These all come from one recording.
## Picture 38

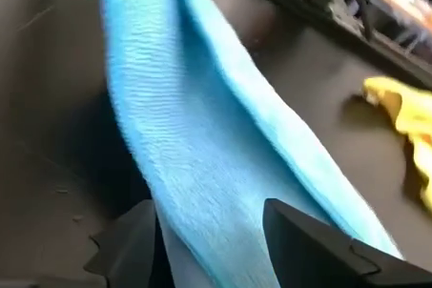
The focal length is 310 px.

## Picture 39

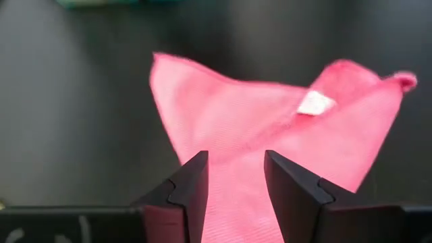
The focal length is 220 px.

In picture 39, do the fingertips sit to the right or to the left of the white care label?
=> left
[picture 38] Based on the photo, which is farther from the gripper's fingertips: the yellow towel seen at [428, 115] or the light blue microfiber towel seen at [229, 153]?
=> yellow towel
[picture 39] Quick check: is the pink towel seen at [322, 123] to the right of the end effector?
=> yep
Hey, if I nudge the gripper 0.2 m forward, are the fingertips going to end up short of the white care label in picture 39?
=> nope
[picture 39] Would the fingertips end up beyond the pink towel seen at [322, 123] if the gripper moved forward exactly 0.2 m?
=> yep
